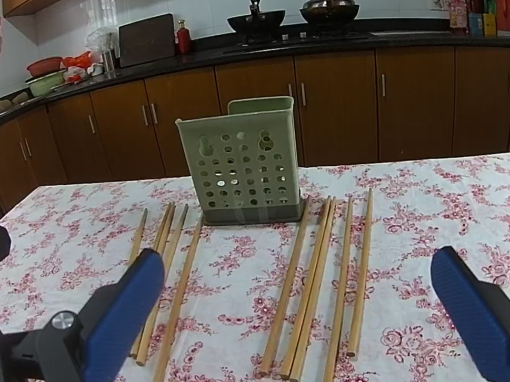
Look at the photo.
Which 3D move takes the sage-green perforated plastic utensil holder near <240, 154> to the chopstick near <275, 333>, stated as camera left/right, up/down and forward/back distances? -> right: 0.046 m, then down: 0.152 m, then back: 0.118 m
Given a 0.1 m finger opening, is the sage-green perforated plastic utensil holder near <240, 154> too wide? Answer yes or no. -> yes
